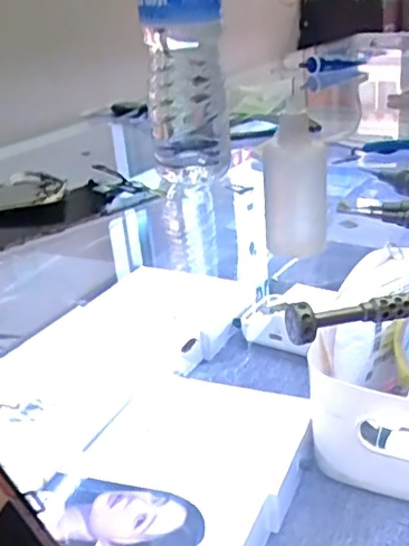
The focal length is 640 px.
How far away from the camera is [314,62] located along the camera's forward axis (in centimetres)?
101.8

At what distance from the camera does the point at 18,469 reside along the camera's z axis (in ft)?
1.86

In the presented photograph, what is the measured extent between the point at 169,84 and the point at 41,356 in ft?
1.22

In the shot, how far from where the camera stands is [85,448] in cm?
57.9

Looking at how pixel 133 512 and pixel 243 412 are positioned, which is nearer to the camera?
pixel 133 512

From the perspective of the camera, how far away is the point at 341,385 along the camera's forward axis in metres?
0.50

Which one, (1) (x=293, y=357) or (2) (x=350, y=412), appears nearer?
(2) (x=350, y=412)

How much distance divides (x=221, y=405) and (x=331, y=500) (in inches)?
5.50

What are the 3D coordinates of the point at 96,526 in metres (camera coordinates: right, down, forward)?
(-0.080, 0.191, 0.495)

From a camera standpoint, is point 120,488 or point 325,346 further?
point 325,346

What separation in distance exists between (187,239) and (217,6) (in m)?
0.18

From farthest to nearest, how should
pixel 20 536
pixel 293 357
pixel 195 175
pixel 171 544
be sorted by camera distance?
pixel 293 357
pixel 195 175
pixel 171 544
pixel 20 536

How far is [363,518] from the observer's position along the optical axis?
1.733ft

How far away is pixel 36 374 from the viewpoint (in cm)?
69.6

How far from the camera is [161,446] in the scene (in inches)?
23.16

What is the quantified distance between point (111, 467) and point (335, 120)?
1.423 ft

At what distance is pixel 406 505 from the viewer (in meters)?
0.53

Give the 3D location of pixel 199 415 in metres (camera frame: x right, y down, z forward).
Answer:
(-0.004, 0.137, 0.619)

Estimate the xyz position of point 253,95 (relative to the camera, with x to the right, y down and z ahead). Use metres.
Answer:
(0.057, -0.204, 0.739)

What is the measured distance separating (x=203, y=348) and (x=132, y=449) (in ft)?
0.67

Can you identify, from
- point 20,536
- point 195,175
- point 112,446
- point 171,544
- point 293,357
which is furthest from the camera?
point 293,357

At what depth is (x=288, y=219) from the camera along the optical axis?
1.158 ft

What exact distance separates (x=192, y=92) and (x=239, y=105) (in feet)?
0.93
